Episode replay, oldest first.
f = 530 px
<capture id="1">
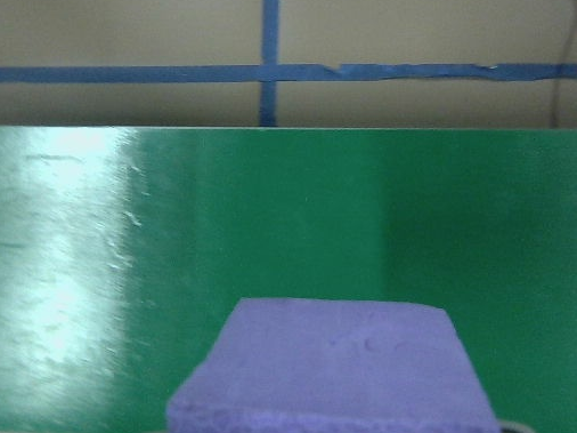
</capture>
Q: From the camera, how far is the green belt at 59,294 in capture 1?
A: The green belt at 59,294 in capture 1 sits 0.254 m from the camera.
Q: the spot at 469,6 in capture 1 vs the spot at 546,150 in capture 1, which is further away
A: Looking at the spot at 469,6 in capture 1 and the spot at 546,150 in capture 1, the one further back is the spot at 469,6 in capture 1.
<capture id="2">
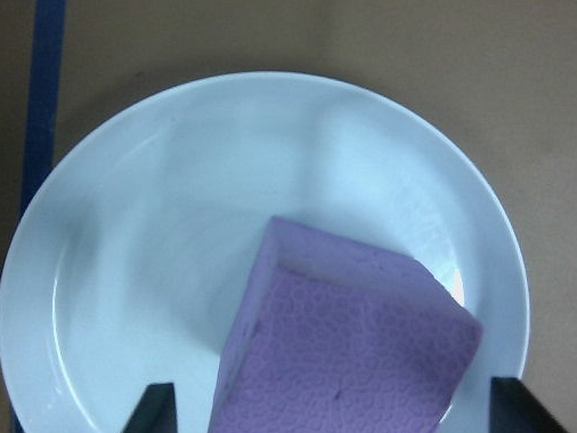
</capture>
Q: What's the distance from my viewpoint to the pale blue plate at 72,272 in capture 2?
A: Looking through the camera, the pale blue plate at 72,272 in capture 2 is about 0.196 m away.
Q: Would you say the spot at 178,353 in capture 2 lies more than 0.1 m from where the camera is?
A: Yes
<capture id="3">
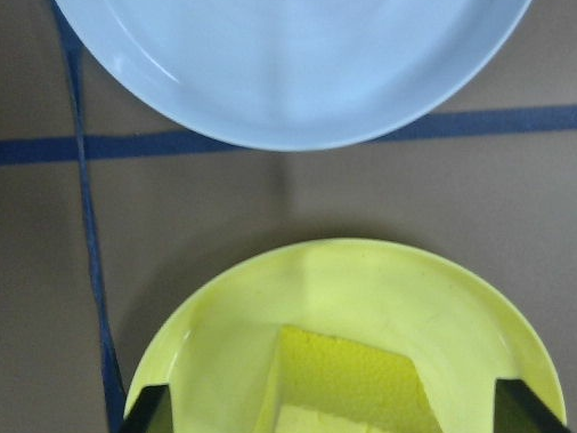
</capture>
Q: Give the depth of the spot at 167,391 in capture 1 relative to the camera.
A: The estimated depth of the spot at 167,391 in capture 1 from the camera is 0.256 m.
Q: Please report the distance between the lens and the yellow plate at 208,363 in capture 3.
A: Relative to the camera, the yellow plate at 208,363 in capture 3 sits at a depth of 0.243 m.
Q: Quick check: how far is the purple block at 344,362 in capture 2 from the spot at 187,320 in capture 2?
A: Measured point to point, the purple block at 344,362 in capture 2 and the spot at 187,320 in capture 2 are 0.078 m apart.
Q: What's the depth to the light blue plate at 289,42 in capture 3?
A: The light blue plate at 289,42 in capture 3 has a depth from the camera of 0.210 m.
